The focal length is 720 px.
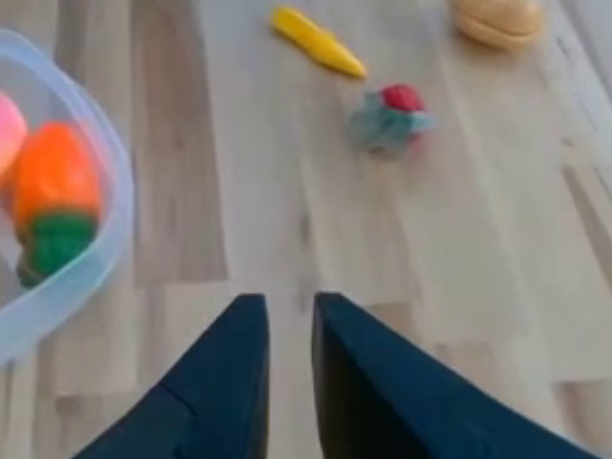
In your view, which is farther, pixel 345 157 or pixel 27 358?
pixel 345 157

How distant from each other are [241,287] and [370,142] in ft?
0.355

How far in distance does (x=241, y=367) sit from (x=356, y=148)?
314 mm

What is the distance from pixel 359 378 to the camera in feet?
0.264

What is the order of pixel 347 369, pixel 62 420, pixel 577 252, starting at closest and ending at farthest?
1. pixel 347 369
2. pixel 62 420
3. pixel 577 252

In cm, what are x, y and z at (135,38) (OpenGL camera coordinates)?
(-10.1, 11.3, -41.3)

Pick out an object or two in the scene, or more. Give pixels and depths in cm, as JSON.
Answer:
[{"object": "orange carrot", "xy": [51, 179], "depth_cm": 30.9}]

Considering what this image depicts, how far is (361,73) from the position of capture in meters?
0.408

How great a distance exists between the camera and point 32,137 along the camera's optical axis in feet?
1.070

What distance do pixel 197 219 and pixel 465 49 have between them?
19.5cm

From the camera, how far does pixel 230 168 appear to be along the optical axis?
0.371 m

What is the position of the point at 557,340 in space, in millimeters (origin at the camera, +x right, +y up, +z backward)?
(112, -50, -339)

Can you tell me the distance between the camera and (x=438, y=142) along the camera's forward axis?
392mm

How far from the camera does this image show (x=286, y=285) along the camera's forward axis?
1.113 ft

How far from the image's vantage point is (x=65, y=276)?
11.41 inches

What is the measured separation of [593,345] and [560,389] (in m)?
0.028

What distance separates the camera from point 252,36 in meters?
0.422

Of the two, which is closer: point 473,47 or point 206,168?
point 206,168
